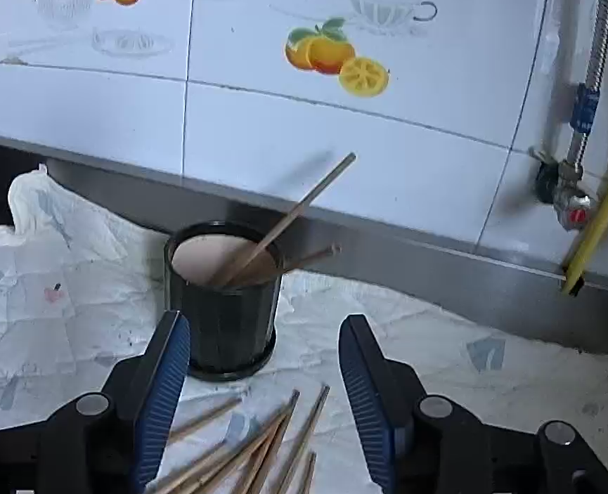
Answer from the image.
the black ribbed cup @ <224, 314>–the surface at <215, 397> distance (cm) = 8.7
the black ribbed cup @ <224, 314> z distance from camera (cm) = 34.0
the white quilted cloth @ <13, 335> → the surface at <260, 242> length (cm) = 27.2
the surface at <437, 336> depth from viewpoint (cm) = 43.4
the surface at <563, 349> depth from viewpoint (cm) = 42.7
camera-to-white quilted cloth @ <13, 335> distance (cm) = 36.0
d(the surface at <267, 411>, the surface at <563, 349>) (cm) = 33.9
